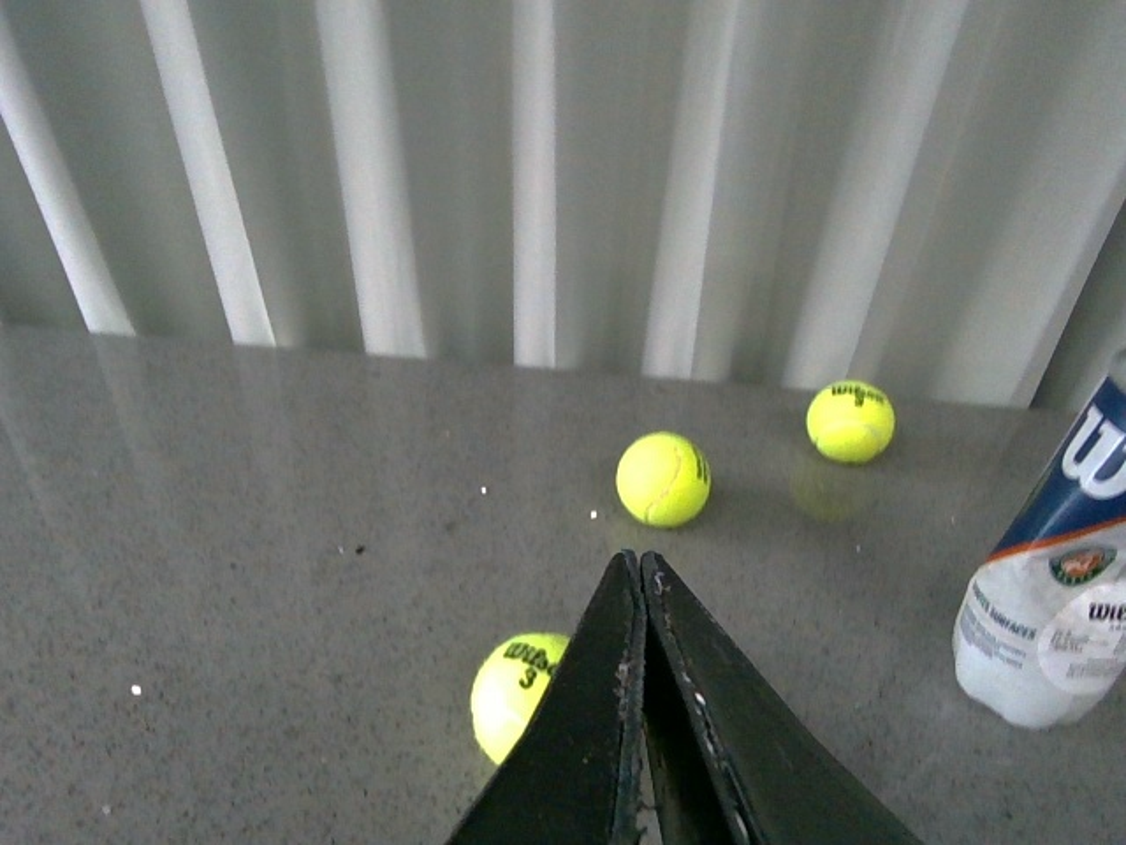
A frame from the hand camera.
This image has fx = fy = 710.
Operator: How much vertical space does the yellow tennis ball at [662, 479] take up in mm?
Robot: 61 millimetres
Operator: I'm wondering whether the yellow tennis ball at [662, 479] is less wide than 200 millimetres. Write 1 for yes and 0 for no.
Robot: 1
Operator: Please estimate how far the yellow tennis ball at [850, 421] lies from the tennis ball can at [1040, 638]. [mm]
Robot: 242 millimetres
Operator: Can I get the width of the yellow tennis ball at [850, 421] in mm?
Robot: 69 millimetres
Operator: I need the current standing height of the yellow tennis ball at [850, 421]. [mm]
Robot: 59 millimetres
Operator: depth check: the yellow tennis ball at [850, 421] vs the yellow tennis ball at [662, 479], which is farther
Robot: The yellow tennis ball at [850, 421]
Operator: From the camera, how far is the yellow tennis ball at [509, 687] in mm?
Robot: 329 millimetres
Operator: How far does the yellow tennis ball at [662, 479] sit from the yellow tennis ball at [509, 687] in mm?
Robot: 202 millimetres
